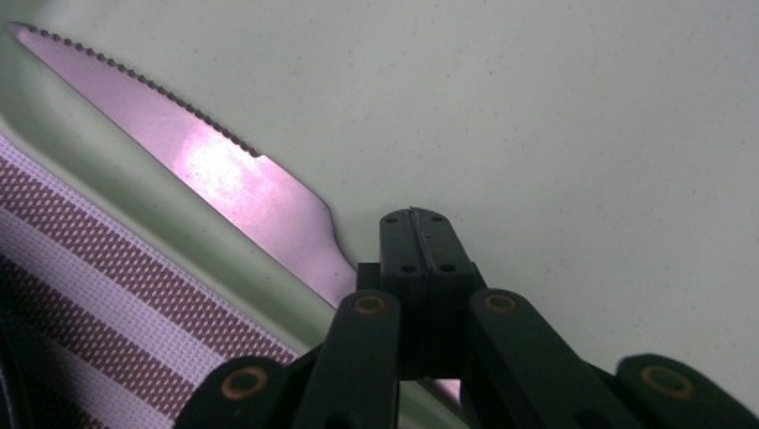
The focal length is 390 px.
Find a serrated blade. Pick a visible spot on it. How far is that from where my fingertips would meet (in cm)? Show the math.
Where the fingertips would meet: pixel (412, 240), depth: about 11.4 cm
Serrated blade: pixel (260, 197), depth: about 11.4 cm
Forward = object depth - fingertip depth = 11.4 - 11.4 = 0.0 cm
Right of the fingertips: about -4.5 cm
Down from the fingertips: about -1.3 cm
Straight-line distance = sqrt(forward^2 + right^2 + down^2) = sqrt(0.0^2 + (-4.5)^2 + (-1.3)^2) = 4.7 cm
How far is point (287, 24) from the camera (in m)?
0.118
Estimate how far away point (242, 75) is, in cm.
11.7
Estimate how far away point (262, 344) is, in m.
0.113
